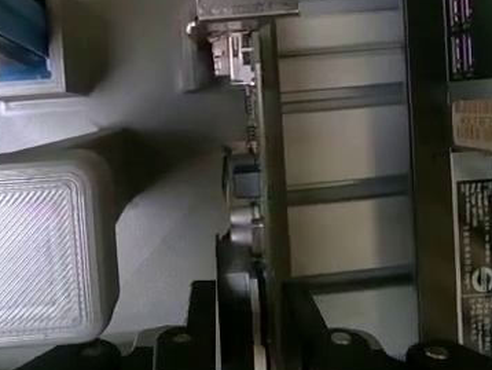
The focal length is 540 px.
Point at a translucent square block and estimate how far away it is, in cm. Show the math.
Position in the image: (13, 251)
Edges: (10, 161), (25, 343)
Size in the image = sqrt((25 - 10)^2 + (343 - 161)^2) = 183 px
Actual size: about 2.7 cm
Depth = focal length * actual size / size in the image = 540 * 2.7 / 183 = 8.0 cm
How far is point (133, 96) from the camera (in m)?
0.219
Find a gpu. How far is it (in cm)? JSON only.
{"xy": [260, 139], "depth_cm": 14.3}
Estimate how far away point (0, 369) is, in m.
0.217
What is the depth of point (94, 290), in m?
0.081
